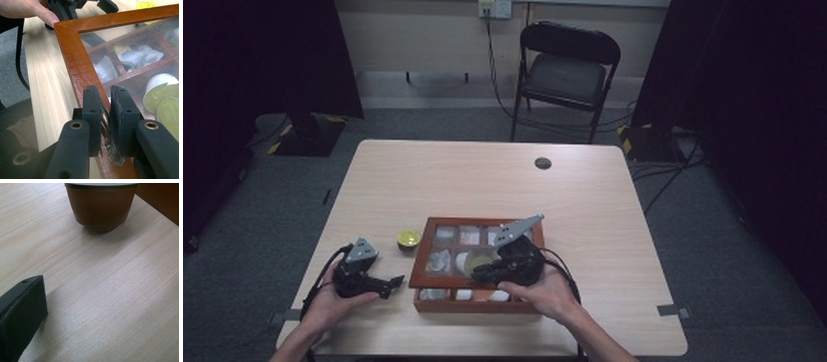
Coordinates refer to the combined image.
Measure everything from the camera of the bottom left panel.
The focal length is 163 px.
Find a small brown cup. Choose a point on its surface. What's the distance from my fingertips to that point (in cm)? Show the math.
Where the fingertips would meet: at (115, 283), depth ≈ 11.4 cm
Small brown cup: at (102, 203), depth ≈ 9.8 cm
Forward = object depth − fingertip depth = 9.8 − 11.4 = -1.6 cm
Right of the fingertips ≈ -0.9 cm
Down from the fingertips ≈ -4.9 cm
Straight-line distance = √(forward² + right² + down²) = √((-1.6)² + (-0.9)² + (-4.9)²) = 5.2 cm
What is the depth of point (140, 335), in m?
0.095
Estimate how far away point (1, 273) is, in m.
0.113
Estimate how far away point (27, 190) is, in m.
0.154
